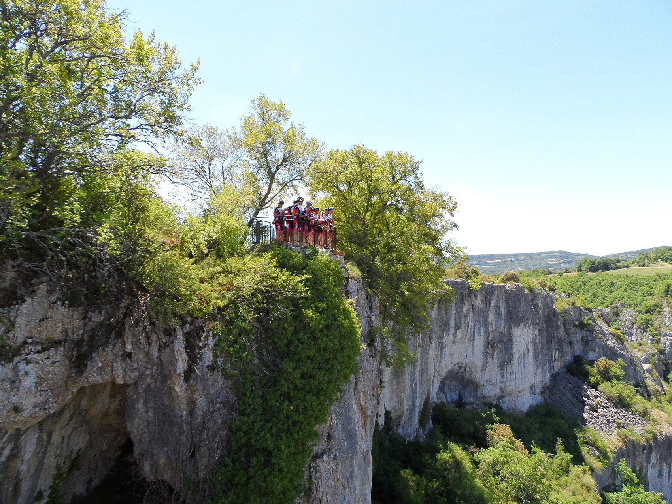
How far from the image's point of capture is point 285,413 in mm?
7797

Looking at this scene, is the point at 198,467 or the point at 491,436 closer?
the point at 198,467

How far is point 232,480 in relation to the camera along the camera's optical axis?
22.9 ft

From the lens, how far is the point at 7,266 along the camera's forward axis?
6430mm

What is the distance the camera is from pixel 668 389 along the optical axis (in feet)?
144

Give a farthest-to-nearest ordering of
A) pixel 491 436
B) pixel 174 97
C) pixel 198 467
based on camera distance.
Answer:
pixel 491 436 > pixel 174 97 > pixel 198 467

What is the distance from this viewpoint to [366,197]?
15.6 meters

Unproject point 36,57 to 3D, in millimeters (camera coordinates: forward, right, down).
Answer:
(6594, -5837, -3791)

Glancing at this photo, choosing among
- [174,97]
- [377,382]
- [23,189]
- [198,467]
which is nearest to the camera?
[23,189]

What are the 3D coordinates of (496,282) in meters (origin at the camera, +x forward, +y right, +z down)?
(32.06, 15.23, 2.92)

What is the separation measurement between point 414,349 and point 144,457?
14.3 metres

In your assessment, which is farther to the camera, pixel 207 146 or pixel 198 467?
pixel 207 146

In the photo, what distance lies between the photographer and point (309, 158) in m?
14.2

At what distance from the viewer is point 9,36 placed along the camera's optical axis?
19.5ft

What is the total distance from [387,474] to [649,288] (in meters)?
86.8

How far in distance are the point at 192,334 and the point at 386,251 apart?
9.34 m

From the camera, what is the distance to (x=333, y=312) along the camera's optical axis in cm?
955

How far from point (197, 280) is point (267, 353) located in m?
2.43

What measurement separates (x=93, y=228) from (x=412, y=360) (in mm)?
12226

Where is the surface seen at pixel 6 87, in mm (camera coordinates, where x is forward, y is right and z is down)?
(5992, -5830, -2913)

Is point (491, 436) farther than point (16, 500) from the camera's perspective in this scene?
Yes

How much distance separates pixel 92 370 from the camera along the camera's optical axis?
7.02m

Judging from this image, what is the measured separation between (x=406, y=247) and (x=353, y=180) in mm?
3819
